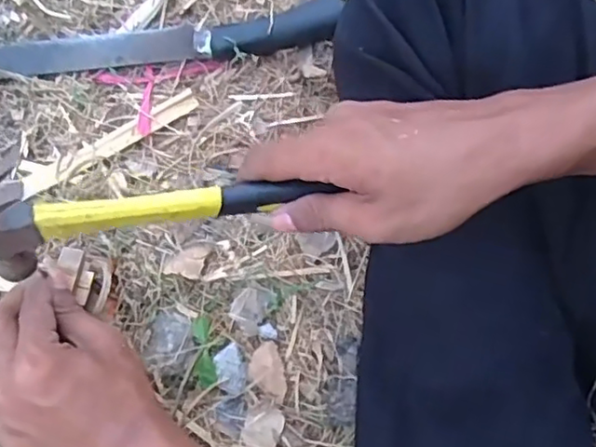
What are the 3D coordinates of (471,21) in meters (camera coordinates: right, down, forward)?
(0.095, -0.111, 0.357)

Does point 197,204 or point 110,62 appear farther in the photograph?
point 110,62

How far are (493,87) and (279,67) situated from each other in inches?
7.19

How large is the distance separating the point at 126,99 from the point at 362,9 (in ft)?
0.632

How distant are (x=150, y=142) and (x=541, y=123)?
0.929 ft

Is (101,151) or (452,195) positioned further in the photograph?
(101,151)

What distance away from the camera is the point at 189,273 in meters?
0.440

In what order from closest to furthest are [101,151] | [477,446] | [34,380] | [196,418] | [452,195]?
[452,195], [34,380], [477,446], [196,418], [101,151]

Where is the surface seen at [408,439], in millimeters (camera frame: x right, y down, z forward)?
(66, 131, 386)

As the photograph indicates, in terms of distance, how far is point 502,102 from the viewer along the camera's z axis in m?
0.302

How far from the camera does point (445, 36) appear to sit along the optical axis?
364mm

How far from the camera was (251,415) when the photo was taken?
418mm

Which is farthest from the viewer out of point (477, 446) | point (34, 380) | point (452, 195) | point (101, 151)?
point (101, 151)

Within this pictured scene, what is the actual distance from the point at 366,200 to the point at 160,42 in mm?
257

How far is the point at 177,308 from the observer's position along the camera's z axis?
0.433m

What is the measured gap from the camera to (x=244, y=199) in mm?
329

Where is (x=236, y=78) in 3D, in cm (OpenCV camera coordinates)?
(-4.8, -11.2, 48.6)

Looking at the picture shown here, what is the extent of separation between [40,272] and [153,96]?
171 millimetres

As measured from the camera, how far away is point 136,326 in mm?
423

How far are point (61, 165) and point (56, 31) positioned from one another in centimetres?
11.5

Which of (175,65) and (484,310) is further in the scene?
(175,65)

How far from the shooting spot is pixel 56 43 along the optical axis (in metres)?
0.483

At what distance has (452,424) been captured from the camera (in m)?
0.379
